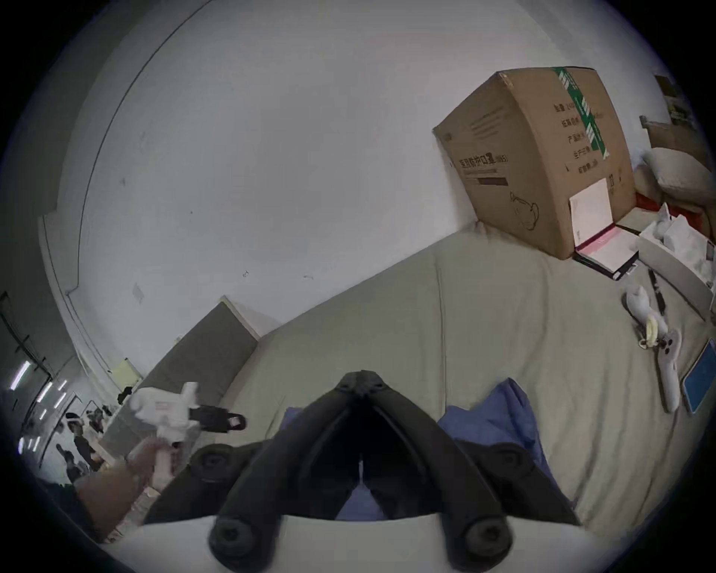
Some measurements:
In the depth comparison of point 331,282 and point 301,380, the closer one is point 301,380.
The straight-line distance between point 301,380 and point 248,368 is 536 millimeters.
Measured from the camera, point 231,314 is 1193 millimeters away.
